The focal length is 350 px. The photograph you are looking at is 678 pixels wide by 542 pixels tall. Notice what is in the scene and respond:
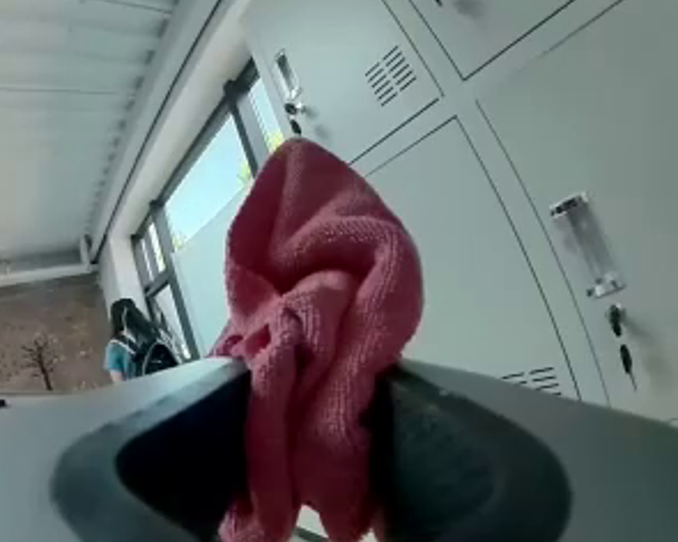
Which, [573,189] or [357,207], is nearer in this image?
[357,207]

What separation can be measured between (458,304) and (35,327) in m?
4.62

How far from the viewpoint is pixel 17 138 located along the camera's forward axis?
1.72 meters

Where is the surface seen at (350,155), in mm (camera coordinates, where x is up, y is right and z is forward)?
(176, 19, 508)

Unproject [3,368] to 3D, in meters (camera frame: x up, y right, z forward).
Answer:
(-1.301, -3.616, 2.915)

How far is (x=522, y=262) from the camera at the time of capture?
0.38 metres

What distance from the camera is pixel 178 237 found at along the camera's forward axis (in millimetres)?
2865

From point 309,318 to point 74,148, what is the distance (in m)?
3.00

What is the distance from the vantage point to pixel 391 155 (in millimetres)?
461

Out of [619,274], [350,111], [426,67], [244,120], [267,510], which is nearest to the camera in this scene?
[267,510]

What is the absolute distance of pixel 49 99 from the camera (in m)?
1.57

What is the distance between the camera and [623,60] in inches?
9.94

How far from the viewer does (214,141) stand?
2164 mm

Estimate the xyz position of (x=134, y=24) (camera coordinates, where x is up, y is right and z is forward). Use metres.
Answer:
(1.303, -1.120, 1.381)

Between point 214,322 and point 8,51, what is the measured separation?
7.463 ft

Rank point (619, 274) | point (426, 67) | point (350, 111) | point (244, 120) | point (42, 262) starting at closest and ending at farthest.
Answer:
point (619, 274), point (426, 67), point (350, 111), point (244, 120), point (42, 262)

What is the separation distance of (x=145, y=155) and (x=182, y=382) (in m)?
2.69

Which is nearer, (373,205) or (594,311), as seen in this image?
(373,205)

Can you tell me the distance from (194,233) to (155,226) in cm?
72.7

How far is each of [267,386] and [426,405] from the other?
0.04 m

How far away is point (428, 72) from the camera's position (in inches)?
15.48

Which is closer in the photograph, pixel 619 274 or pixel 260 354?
pixel 260 354

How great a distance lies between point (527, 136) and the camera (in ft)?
1.12
